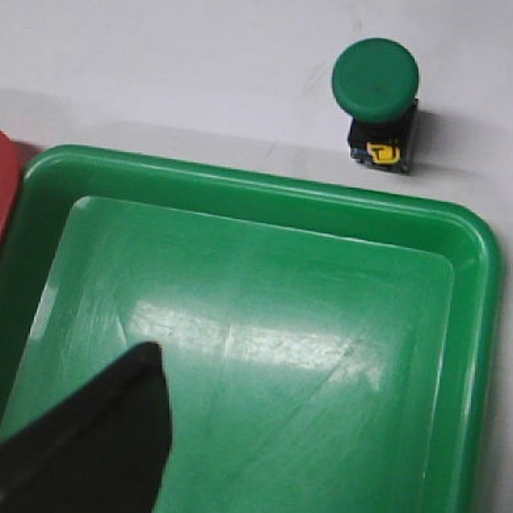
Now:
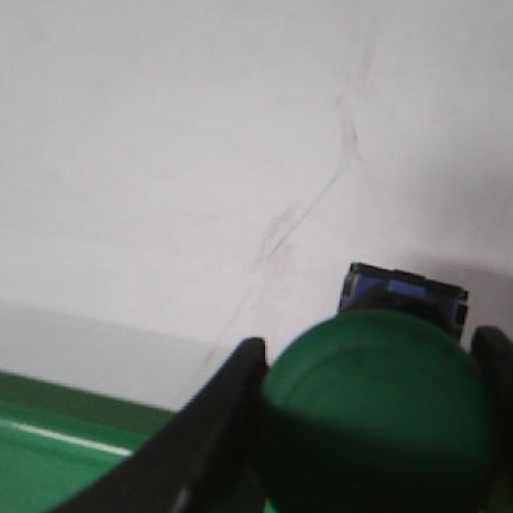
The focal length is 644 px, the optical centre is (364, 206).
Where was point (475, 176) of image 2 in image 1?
[430, 42]
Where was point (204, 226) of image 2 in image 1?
[270, 77]
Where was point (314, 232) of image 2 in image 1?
hidden
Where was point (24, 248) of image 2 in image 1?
[161, 93]
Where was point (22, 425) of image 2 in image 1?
[167, 160]
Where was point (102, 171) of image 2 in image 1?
[211, 50]
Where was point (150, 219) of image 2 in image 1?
[238, 74]
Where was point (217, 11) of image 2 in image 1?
out of view
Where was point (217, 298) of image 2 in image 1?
[277, 115]
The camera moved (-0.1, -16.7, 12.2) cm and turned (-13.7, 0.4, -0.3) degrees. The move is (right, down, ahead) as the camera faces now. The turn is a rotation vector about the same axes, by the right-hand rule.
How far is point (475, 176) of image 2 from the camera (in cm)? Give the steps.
In image 1: (430, 42)
Lens distortion: small
Corrected for the turn = (430, 42) rotated by (13.7, -0.4, 0.3) degrees = (433, -136)
Shift in y = -136 - 176 = -312 px
Pixels from centre = -136 - 206 = -342 px
Depth = (focal length × move down - pixels from centre × move ahead) / shift = (644 × (-16.7) - (-342) × 12.2) / (-312) = (-10754.8 - (-4172.4)) / (-312) = -6582.4 / (-312) = 21.1 cm
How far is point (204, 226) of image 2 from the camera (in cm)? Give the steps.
In image 1: (270, 77)
Lens distortion: small
Corrected for the turn = (270, 77) rotated by (13.7, -0.4, 0.3) degrees = (259, -95)
Shift in y = -95 - 226 = -321 px
Pixels from centre = -95 - 206 = -301 px
Depth = (focal length × move down - pixels from centre × move ahead) / shift = (644 × (-16.7) - (-301) × 12.2) / (-321) = (-10754.8 - (-3672.2)) / (-321) = -7082.6 / (-321) = 22.1 cm
